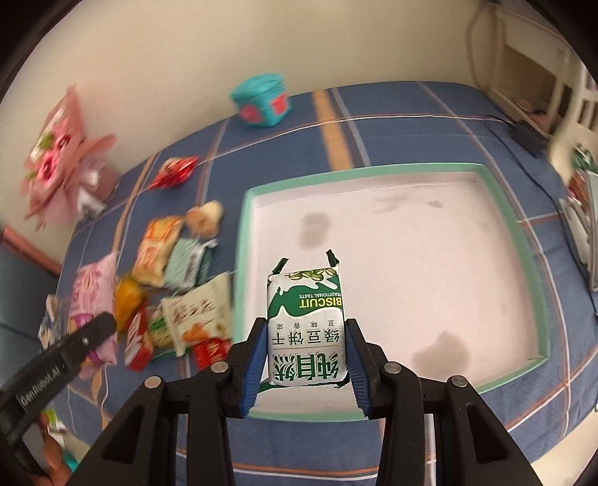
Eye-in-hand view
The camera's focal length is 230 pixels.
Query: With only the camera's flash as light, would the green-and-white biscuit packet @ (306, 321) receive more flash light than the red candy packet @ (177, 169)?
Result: Yes
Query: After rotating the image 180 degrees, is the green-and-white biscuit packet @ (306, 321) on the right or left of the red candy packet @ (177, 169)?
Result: Left
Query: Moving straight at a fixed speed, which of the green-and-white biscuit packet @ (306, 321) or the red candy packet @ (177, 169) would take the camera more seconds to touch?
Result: The red candy packet
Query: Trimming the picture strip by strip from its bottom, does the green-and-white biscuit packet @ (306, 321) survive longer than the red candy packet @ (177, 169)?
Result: No
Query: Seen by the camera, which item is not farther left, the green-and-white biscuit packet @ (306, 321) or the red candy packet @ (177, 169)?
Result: The green-and-white biscuit packet
